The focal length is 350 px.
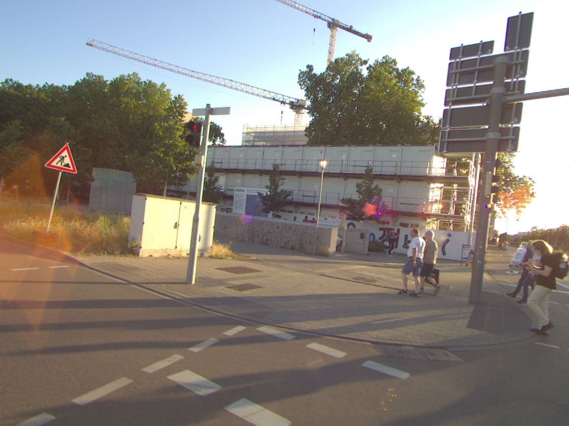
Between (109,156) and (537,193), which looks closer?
(537,193)

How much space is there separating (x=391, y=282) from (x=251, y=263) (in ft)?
16.0

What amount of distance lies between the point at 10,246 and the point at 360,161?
25214mm

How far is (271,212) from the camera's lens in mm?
34223

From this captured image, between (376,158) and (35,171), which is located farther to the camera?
(376,158)

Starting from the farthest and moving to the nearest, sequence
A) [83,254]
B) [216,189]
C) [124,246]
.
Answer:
[216,189] > [124,246] > [83,254]

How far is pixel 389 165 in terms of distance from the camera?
97.8 ft

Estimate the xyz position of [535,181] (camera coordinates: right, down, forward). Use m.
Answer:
(34.91, -4.26, 47.77)

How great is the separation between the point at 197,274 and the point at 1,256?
4.42 m

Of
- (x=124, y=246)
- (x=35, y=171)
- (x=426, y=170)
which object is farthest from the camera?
(x=426, y=170)

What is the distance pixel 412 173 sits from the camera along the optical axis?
28.5m

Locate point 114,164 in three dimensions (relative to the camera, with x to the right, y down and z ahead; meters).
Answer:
(-29.82, -8.15, 63.01)

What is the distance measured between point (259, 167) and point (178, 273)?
2969cm

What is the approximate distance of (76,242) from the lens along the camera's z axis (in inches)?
425

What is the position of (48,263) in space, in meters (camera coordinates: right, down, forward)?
(-5.28, 1.10, 7.99)

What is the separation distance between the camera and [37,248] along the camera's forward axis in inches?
374

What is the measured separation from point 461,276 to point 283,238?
9061mm

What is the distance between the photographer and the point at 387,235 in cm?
2288

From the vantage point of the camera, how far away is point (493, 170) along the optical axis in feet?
29.3

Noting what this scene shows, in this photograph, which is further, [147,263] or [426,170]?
[426,170]

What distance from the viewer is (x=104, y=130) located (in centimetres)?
6180

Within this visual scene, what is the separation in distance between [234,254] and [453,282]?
8786mm

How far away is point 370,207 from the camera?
3054 centimetres
